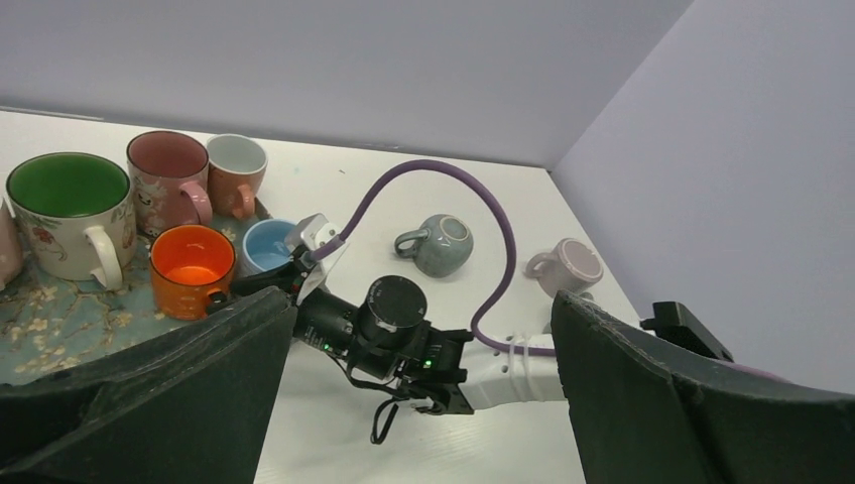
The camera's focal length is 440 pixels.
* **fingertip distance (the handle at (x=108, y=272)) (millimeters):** 447
